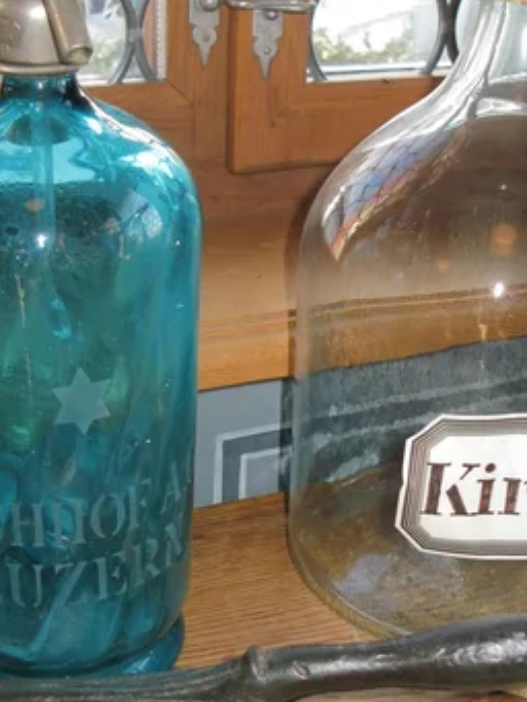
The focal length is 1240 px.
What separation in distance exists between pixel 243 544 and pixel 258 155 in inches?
11.2

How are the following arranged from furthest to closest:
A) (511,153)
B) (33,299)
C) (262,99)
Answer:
1. (262,99)
2. (511,153)
3. (33,299)

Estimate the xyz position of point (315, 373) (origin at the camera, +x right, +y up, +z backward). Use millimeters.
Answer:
(26, -11, -624)

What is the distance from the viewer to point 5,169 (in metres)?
0.45

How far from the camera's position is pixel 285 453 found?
79 cm

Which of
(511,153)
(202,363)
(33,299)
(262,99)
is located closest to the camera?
(33,299)

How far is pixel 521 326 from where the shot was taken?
2.01ft

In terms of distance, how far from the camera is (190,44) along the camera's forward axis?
799 millimetres

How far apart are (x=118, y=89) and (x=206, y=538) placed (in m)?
0.30

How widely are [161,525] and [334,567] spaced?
0.13 meters

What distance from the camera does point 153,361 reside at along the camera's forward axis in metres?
0.50

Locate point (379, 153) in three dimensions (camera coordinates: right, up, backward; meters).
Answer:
(0.05, 0.09, -0.58)

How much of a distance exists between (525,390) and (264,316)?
168mm

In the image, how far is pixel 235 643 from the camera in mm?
574

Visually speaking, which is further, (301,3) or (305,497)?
(301,3)

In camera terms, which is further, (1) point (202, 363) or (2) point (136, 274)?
(1) point (202, 363)

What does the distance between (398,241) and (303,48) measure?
27cm

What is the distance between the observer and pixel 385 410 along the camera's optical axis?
637 mm

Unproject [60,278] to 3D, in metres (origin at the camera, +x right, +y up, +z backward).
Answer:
(-0.08, 0.03, -0.47)

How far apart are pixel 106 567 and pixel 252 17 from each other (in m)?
0.42

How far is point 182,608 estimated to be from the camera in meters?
0.58

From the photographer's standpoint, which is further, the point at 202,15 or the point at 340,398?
the point at 202,15

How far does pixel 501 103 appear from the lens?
1.80ft
